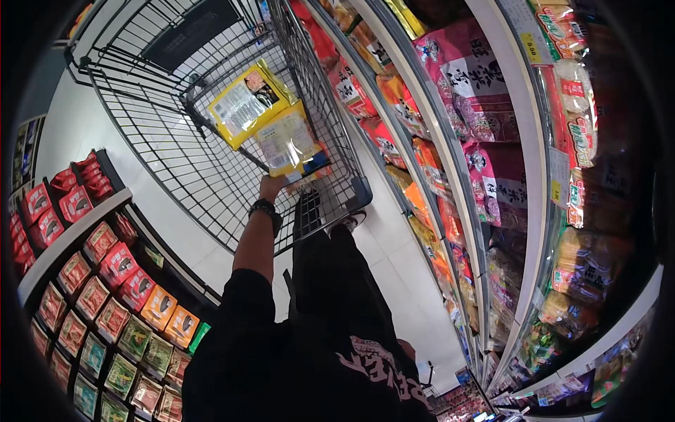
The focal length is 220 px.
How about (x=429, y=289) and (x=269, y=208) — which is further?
(x=429, y=289)

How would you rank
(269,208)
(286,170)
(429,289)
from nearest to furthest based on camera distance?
(269,208) → (286,170) → (429,289)

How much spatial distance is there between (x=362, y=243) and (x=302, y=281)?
0.850 metres

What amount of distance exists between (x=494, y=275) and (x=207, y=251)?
1.802 metres

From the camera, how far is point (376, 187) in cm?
128.5

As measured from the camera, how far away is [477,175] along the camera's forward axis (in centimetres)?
44.3

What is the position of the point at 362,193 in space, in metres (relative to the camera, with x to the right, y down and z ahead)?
(0.052, -0.035, 0.473)

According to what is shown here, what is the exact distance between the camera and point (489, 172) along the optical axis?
38.7cm

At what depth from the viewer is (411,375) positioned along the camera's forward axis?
27.1 cm

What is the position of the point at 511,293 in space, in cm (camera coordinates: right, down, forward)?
(56.3, 27.2, 50.1)

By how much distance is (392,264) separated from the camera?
58.04 inches

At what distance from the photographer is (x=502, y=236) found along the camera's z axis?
543 millimetres

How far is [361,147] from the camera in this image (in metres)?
1.099

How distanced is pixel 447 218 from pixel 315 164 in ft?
1.803

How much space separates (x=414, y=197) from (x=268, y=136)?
61.2 centimetres

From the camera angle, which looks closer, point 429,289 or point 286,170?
point 286,170

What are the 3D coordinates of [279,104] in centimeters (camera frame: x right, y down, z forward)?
(-18.5, -32.6, 59.9)

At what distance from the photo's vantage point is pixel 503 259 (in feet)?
1.808

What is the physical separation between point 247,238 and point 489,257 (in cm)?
72.8

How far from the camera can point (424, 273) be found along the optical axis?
5.484 ft

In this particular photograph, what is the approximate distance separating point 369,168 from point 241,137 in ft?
2.519

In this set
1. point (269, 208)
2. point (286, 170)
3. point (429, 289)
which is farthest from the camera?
point (429, 289)
